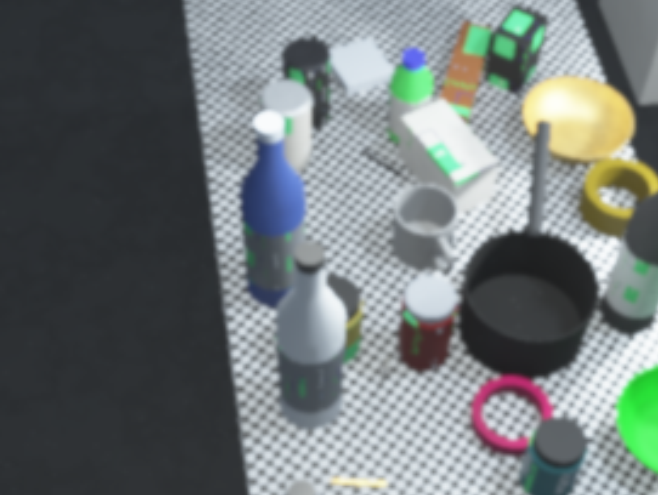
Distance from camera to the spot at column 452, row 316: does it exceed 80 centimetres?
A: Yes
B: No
A
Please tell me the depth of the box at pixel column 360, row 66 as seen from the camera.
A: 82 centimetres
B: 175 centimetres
B
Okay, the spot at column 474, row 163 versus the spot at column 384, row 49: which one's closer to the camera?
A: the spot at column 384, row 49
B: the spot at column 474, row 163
B
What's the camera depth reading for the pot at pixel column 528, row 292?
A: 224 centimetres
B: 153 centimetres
B
